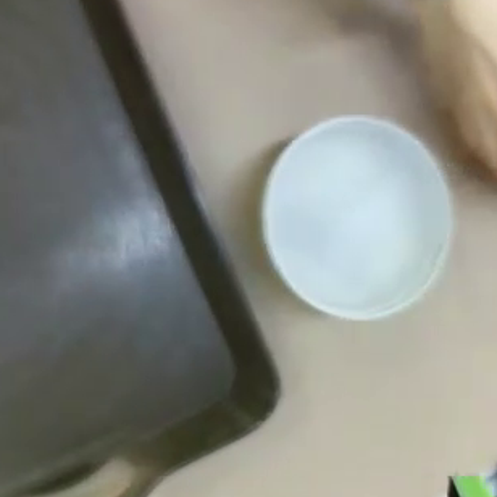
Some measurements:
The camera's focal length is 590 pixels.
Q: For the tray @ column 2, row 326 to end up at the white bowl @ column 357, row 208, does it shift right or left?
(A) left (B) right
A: B
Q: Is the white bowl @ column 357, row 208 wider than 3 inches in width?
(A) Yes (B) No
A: A
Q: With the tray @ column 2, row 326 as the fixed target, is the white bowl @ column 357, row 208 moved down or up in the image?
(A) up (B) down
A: B
